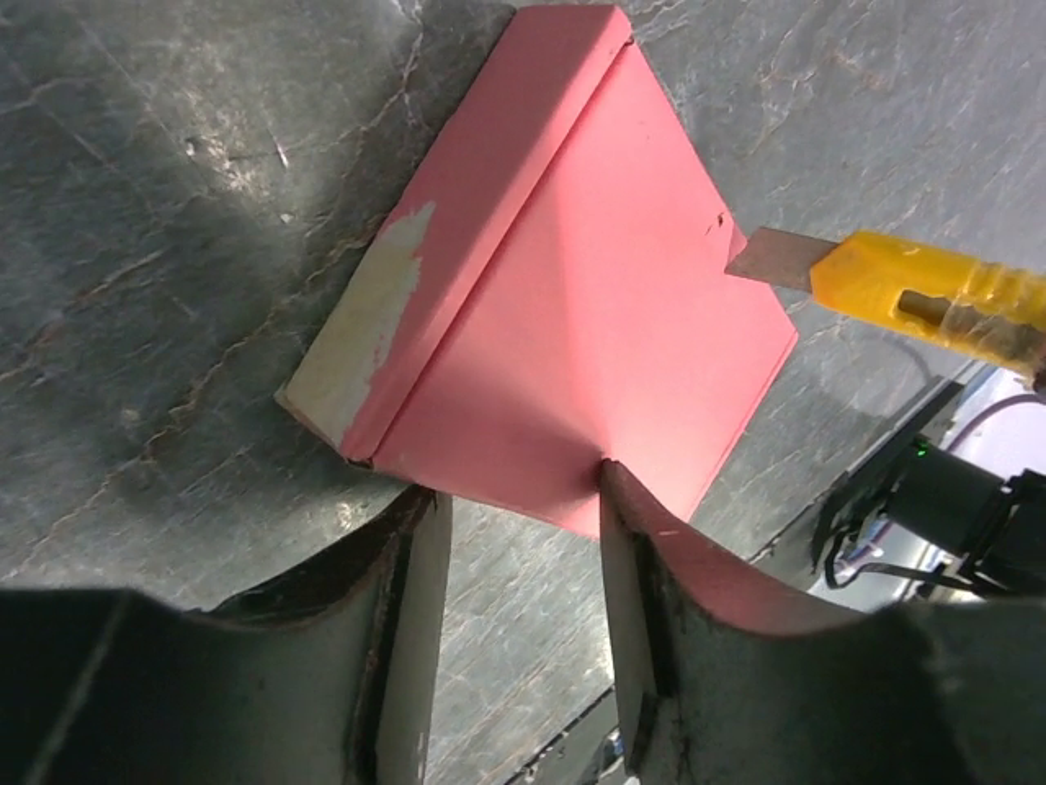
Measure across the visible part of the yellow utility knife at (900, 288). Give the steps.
Actual size ≈ 1.8 cm
Endpoints: (886, 327), (918, 243)
Size in pixels = √((918 − 886)² + (327 − 243)²) = 90 px
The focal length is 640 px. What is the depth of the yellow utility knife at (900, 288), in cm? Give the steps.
Depth = focal length × actual size ÷ size in pixels = 640 × 1.8 ÷ 90 = 12.8 cm
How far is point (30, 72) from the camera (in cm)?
7.5
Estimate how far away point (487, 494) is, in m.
0.125
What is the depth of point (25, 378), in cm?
8.8
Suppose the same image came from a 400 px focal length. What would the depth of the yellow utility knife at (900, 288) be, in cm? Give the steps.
Depth = focal length × actual size ÷ size in pixels = 400 × 1.8 ÷ 90 = 8.0 cm
